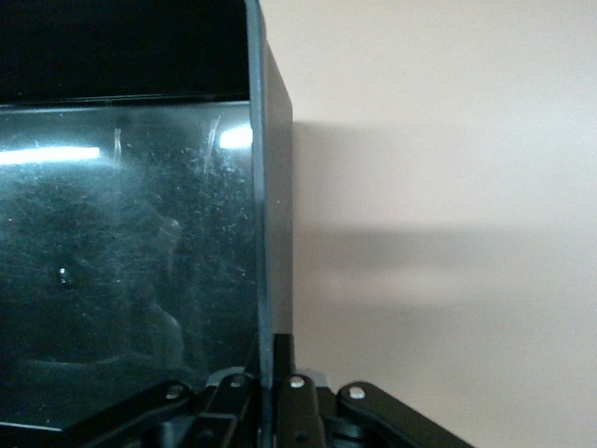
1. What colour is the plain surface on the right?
It is a pale cream or off-white colour.
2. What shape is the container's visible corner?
Square-edged and boxy.
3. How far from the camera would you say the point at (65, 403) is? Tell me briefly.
Close to 8.9 inches.
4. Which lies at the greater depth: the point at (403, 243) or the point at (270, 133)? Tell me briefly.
The point at (403, 243) is more distant.
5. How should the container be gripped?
By its thin upright side wall.
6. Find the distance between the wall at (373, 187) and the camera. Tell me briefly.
Roughly 10.5 inches from the viewpoint.
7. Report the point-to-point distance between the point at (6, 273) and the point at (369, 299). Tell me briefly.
Around 9.4 inches, point to point.
